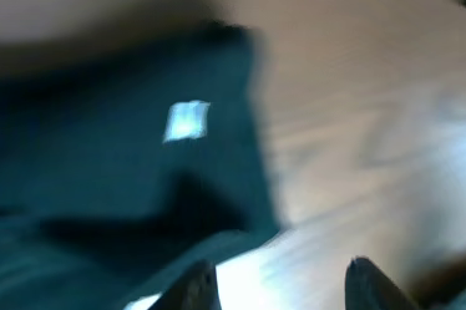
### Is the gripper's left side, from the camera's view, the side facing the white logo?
Yes.

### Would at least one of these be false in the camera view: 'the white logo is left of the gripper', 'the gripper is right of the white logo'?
No.

